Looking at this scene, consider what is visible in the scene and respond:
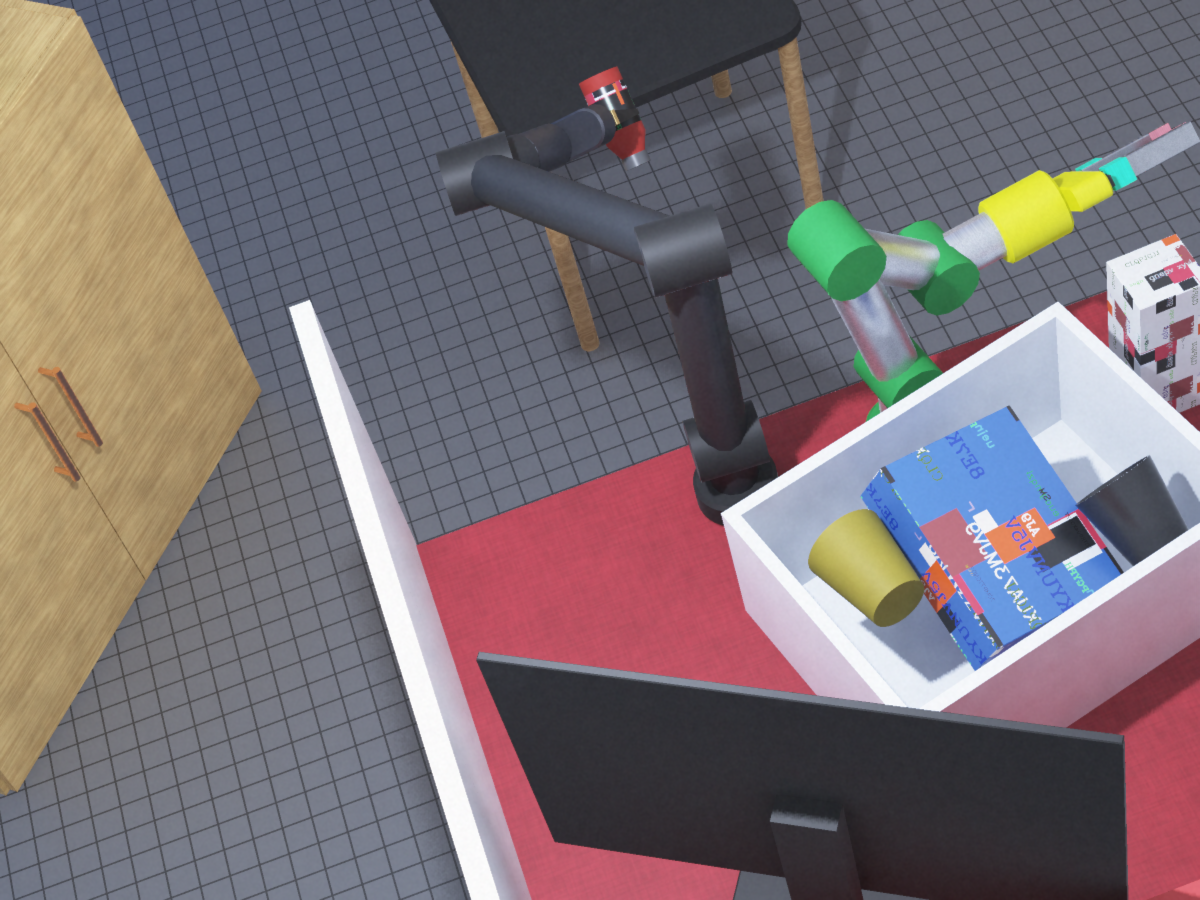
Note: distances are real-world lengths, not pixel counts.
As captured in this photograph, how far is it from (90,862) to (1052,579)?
1526 mm

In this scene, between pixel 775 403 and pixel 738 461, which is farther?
pixel 775 403

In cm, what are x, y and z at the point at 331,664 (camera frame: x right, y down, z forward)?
(-37.1, 29.7, 328.2)

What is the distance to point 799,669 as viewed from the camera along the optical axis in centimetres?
231.7

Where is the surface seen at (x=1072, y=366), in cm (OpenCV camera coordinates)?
(46.7, -8.3, 234.9)

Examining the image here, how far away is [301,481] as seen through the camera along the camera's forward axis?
3.49m

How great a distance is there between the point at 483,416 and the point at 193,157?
2.641 feet

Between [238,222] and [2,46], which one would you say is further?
[238,222]

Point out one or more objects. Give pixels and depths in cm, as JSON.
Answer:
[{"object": "box", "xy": [990, 534], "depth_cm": 220.0}, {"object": "cup", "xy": [866, 568], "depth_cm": 217.6}]

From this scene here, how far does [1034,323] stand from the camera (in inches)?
91.26

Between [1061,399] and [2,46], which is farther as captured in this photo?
[2,46]

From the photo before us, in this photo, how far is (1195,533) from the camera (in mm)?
2141

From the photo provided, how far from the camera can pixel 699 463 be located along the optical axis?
2369 millimetres

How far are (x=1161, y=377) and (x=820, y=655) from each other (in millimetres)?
472

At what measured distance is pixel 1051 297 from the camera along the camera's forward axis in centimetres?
343.2

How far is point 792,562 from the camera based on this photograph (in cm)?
234.9

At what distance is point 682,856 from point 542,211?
24.45 inches

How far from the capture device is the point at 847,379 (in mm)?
3412
